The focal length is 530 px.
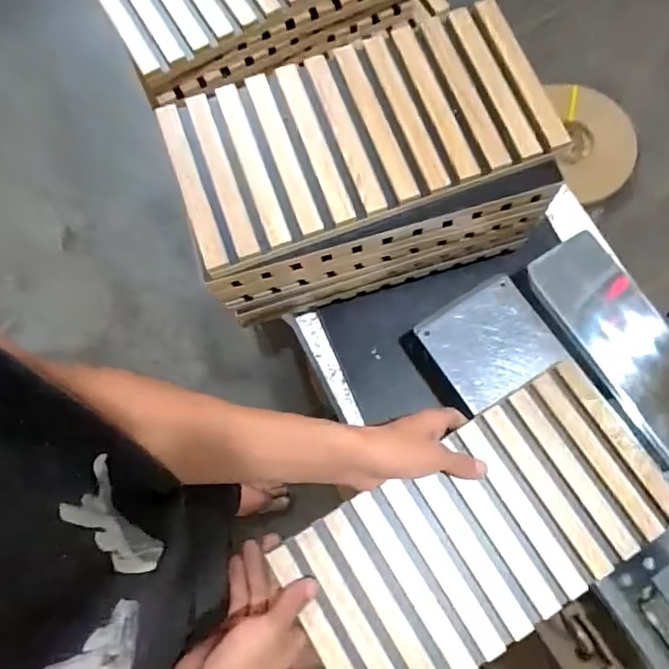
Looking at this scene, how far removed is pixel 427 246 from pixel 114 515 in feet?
1.279

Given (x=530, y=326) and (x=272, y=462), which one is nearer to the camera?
(x=272, y=462)

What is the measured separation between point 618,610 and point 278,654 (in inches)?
13.00

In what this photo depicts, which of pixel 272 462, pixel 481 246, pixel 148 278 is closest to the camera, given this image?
pixel 272 462

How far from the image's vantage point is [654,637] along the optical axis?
18.94 inches

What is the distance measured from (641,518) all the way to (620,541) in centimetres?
3.1

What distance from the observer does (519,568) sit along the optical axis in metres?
0.478

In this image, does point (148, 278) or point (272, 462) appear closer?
point (272, 462)

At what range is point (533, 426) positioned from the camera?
0.512m

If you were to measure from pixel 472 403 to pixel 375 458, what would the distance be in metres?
0.145

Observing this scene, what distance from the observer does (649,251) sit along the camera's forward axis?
177.5 cm

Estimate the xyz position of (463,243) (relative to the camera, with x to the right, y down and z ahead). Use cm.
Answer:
(14.5, -10.0, 58.5)

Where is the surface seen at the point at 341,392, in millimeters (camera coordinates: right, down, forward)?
(9, 73, 657)

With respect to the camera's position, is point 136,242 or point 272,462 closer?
point 272,462

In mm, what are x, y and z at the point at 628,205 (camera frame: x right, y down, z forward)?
(997, -435, 1752)

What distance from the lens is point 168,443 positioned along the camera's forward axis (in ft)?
1.439

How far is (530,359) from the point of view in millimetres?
552

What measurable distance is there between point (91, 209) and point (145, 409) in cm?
148.7

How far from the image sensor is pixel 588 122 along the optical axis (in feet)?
5.438

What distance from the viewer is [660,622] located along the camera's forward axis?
0.480m

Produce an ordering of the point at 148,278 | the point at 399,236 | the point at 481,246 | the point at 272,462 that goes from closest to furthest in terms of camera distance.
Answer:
1. the point at 272,462
2. the point at 399,236
3. the point at 481,246
4. the point at 148,278

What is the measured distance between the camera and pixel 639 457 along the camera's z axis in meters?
0.499

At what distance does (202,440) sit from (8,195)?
164.6 centimetres
